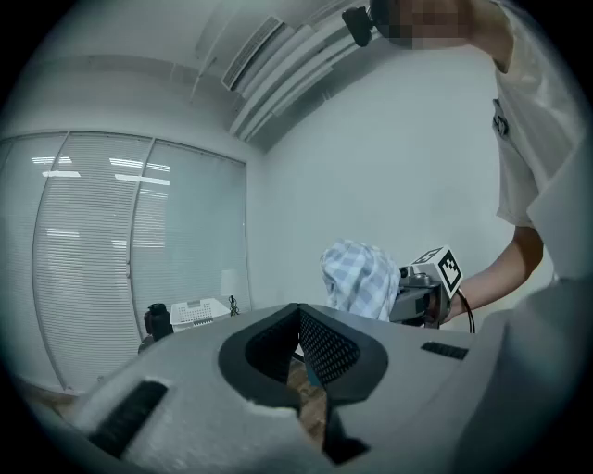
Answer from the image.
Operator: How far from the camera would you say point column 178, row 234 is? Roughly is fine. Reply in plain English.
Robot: The distance between the lens and point column 178, row 234 is 1009 millimetres.
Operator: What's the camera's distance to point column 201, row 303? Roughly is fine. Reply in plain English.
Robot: Point column 201, row 303 has a depth from the camera of 704 millimetres.
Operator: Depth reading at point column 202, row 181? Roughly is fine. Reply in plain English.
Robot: Point column 202, row 181 appears at a camera distance of 1216 millimetres.
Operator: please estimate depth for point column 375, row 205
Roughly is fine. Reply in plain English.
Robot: Point column 375, row 205 appears at a camera distance of 899 millimetres.
